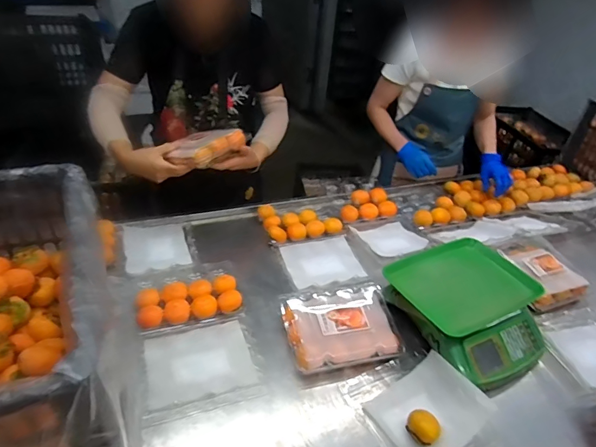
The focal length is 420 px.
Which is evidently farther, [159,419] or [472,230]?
[472,230]

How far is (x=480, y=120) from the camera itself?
138.8cm

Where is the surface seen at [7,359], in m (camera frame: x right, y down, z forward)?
(-0.436, 0.206, 0.630)

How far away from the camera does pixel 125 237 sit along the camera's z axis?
1.05 meters

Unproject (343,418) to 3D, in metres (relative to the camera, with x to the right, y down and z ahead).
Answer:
(0.081, 0.339, 0.707)

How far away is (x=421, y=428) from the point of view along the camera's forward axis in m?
0.66

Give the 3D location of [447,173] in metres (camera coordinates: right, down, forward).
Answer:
(0.519, -0.170, 1.431)

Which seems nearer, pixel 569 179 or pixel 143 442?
pixel 143 442

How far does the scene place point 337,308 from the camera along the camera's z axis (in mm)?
838

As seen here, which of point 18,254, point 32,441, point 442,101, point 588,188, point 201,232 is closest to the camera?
point 32,441

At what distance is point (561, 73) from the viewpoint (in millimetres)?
2005

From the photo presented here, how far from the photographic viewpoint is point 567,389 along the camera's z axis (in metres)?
0.79

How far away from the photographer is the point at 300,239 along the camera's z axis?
1.12 m

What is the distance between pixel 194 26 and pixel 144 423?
897mm

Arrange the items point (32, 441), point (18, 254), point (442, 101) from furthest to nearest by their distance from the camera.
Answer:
point (442, 101) > point (18, 254) > point (32, 441)

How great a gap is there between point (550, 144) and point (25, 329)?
214.8cm

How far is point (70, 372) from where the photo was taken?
413 mm

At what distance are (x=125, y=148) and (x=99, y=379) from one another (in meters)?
0.71

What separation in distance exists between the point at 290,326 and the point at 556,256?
72.9cm

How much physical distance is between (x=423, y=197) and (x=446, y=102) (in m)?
0.30

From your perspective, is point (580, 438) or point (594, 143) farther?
point (594, 143)

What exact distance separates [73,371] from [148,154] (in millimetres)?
677

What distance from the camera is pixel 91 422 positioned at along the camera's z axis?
45.0cm
